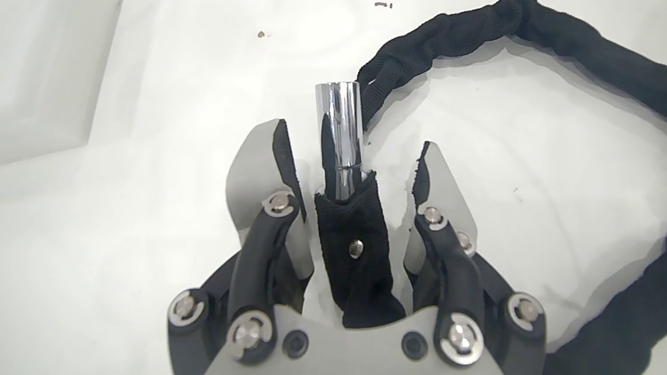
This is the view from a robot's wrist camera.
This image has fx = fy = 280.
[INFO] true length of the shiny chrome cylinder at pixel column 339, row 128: 2 inches
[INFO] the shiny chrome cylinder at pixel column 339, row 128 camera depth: 4 inches
